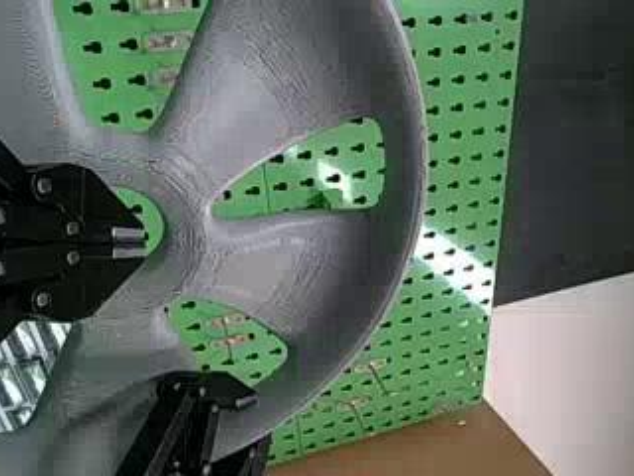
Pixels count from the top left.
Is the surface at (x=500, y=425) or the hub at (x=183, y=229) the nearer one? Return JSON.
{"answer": "hub at (x=183, y=229)"}
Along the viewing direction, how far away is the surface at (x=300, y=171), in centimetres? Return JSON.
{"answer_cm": 76.1}
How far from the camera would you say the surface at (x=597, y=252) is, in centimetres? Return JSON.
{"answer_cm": 113.5}
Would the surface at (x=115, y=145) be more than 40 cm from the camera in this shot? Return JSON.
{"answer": false}
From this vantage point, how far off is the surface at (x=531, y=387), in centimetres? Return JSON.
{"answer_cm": 129.6}
